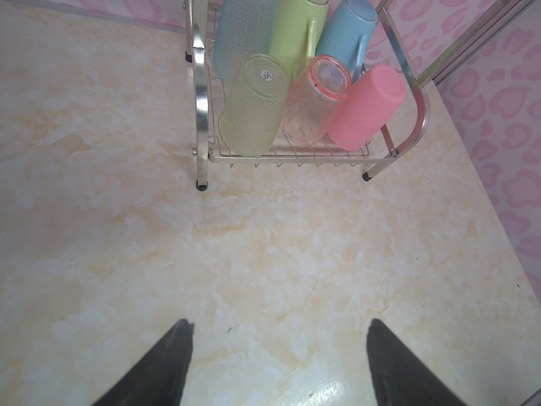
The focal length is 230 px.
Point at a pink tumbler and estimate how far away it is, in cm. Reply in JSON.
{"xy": [375, 100], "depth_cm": 29.9}
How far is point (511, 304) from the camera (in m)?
0.468
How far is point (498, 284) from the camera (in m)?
0.476
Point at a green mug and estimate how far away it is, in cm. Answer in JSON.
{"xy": [300, 14], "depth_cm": 30.8}
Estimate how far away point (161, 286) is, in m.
0.272
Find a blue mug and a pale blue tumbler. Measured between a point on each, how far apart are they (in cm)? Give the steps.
Blue mug: pixel (348, 31), depth ~ 34.1 cm
Pale blue tumbler: pixel (246, 21), depth ~ 26.9 cm
Gap across the image ~ 14.8 cm
Depth gap = 34.1 - 26.9 = 7.2 cm
Distance = sqrt(gap across the image**2 + depth gap**2) = sqrt(14.8**2 + 7.2**2) = 16.5 cm
